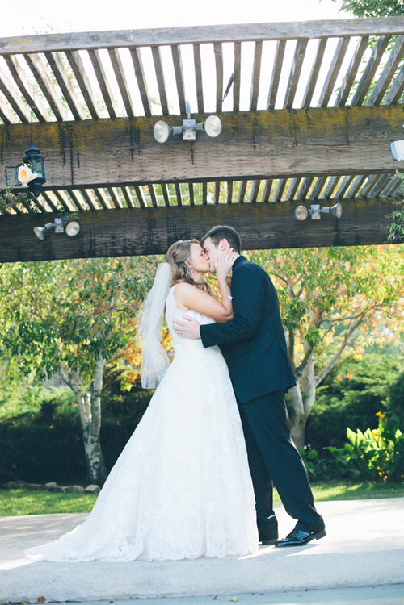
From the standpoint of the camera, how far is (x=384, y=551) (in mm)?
3271

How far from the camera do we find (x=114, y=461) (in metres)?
12.5

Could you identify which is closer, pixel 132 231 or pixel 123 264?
pixel 132 231

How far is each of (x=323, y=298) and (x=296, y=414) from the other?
2.77 meters

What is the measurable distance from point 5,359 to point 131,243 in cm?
479

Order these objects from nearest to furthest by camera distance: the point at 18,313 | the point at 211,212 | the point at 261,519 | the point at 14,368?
1. the point at 261,519
2. the point at 211,212
3. the point at 18,313
4. the point at 14,368

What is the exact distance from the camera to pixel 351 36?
365cm

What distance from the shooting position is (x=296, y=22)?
364 centimetres

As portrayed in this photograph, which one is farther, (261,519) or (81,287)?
(81,287)

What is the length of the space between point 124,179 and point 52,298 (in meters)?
5.69

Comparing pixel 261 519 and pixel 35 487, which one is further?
pixel 35 487

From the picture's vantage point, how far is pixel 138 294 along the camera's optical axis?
8922 mm

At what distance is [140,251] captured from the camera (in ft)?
20.0

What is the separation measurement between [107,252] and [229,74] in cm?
249

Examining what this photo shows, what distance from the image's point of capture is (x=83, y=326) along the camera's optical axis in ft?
29.8

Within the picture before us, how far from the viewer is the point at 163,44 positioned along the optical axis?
363cm

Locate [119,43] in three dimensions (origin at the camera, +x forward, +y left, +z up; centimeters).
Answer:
(362, 50, 158)

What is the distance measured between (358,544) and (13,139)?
146 inches

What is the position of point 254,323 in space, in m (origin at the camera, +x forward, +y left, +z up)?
(3.63, -0.32, -0.13)

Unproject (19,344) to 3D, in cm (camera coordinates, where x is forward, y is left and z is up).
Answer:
(903, 275, -63)

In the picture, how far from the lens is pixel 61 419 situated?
1284cm

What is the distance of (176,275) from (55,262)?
5.64m

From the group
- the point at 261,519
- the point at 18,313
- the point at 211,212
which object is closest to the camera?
the point at 261,519
